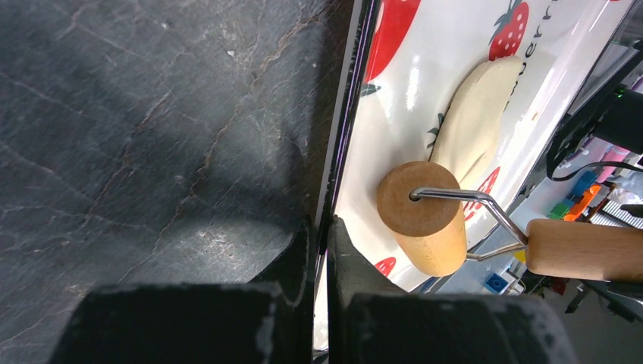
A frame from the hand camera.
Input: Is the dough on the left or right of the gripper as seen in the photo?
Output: right
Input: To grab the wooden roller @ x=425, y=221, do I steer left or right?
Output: right
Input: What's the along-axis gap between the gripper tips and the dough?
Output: roughly 6.4 centimetres
